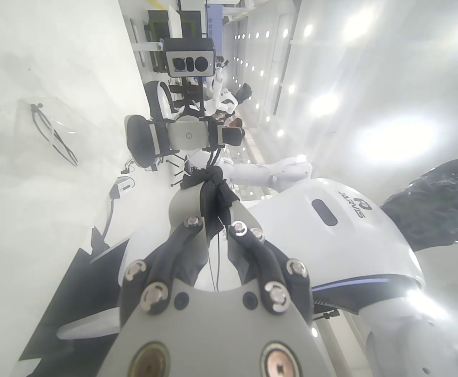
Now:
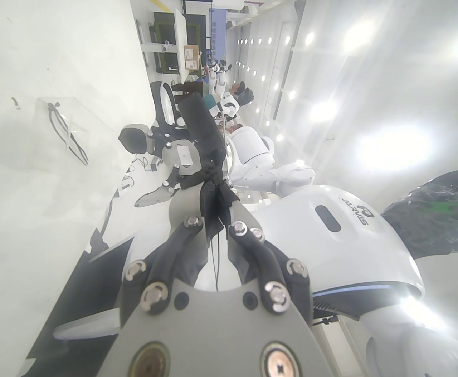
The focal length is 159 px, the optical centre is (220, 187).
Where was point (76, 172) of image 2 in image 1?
[66, 173]
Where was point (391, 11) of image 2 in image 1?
out of view
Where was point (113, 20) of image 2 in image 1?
[101, 18]
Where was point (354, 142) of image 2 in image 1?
[355, 135]
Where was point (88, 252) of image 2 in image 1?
[89, 252]
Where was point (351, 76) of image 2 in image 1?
[351, 68]
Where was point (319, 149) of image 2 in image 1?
[320, 143]
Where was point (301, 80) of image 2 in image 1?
[300, 74]
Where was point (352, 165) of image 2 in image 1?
[354, 158]
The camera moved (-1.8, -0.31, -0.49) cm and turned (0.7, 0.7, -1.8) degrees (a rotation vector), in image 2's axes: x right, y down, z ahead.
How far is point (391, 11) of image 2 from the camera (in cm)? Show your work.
Same point in image 1: out of view, so can't triangulate
Depth ≈ 270.7 cm
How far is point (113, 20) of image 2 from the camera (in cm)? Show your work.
Same point in image 1: (101, 18)
Lens distortion: small
With the camera's turn undone = (101, 18) rotated by (-0.7, -0.7, 1.8) degrees = (105, 17)
Parallax in x = 105 - 113 = -8 px, too small to triangulate
Depth ≈ 39.6 cm
